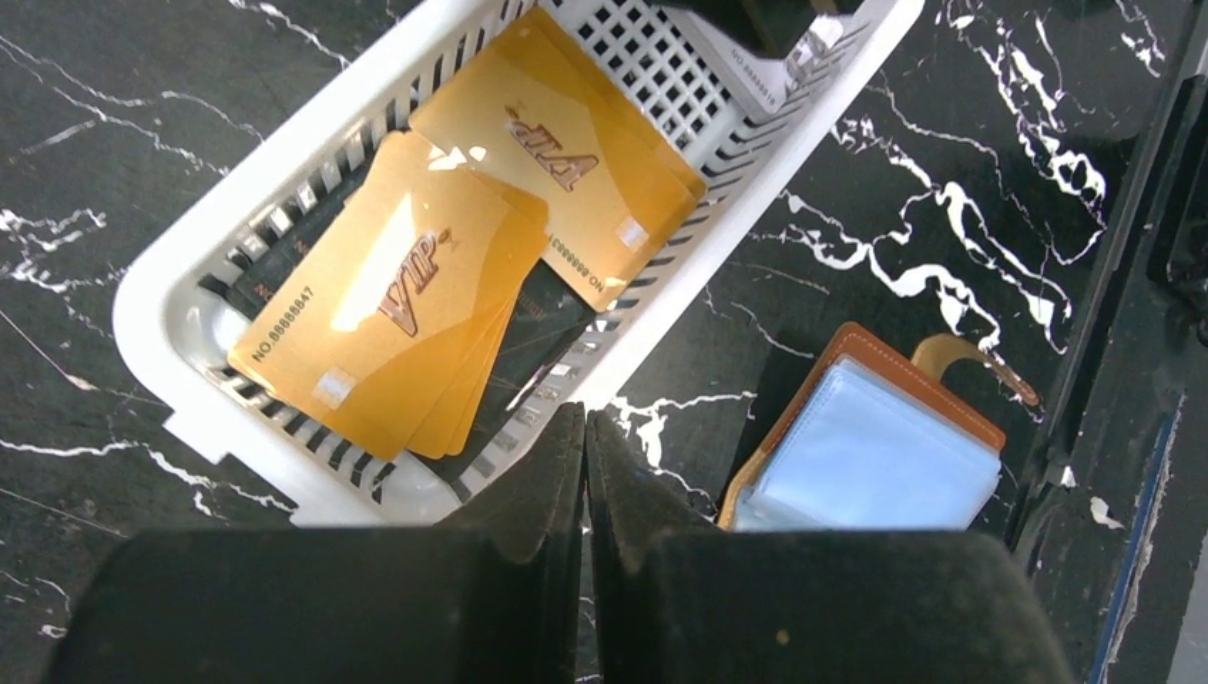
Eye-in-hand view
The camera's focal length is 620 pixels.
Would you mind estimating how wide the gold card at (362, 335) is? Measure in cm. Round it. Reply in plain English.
5 cm, roughly.
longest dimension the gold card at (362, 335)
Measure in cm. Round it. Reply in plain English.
I'd put the gold card at (362, 335) at 9 cm.
